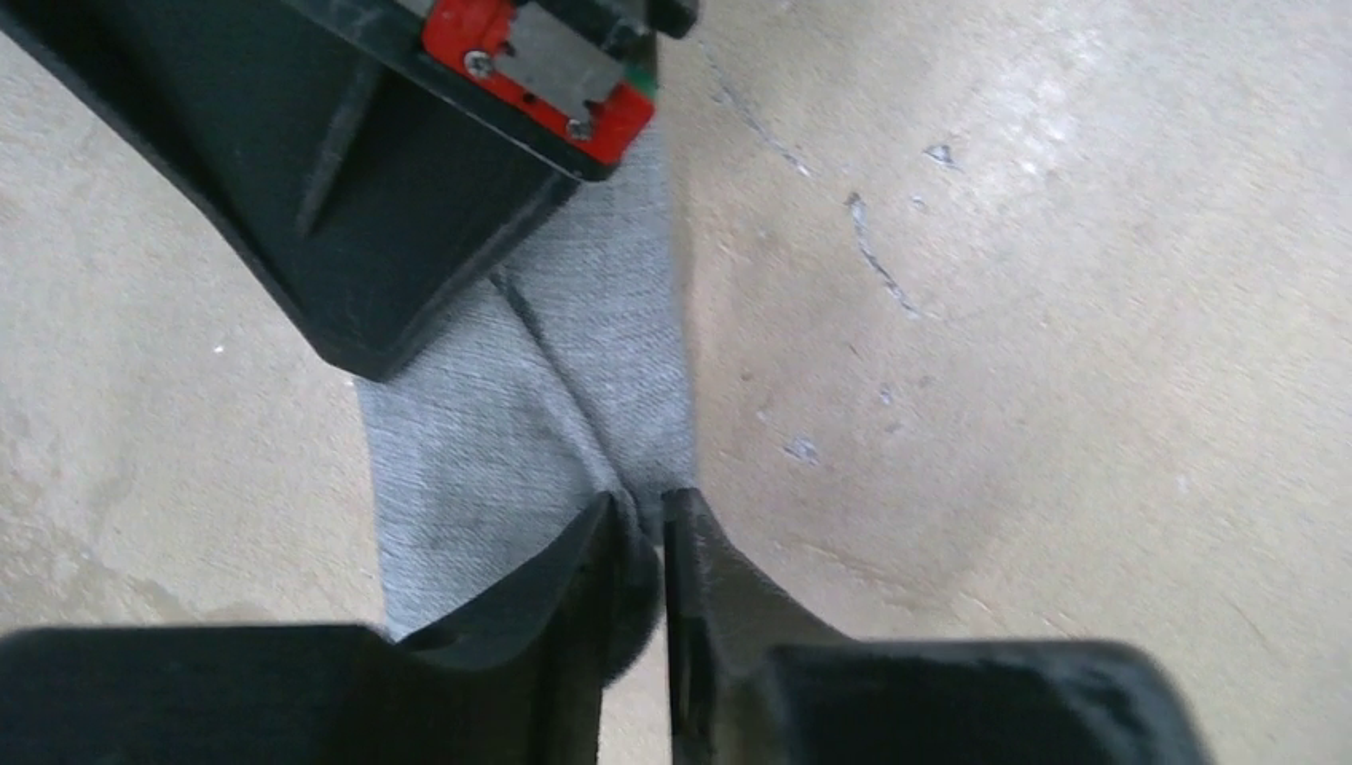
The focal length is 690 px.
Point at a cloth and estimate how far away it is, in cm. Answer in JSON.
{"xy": [533, 415], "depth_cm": 15.0}
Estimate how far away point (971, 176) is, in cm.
14.3
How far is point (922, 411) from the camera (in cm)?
15.8
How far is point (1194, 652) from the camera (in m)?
0.18
